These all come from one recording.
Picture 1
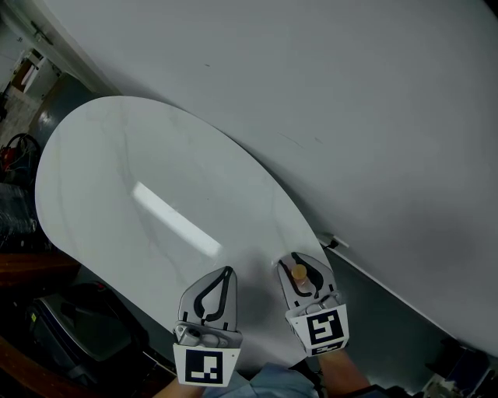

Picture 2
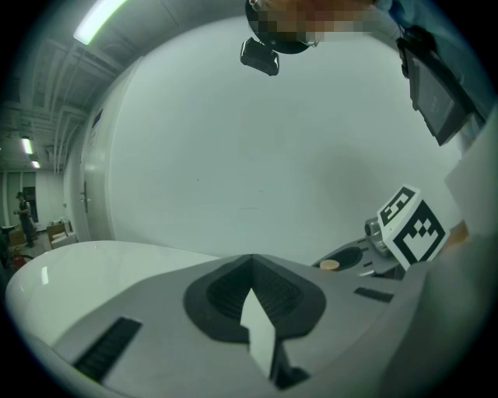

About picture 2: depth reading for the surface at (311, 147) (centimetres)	27.0
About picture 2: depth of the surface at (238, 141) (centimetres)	26.6
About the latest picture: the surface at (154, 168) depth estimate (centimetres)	27.1
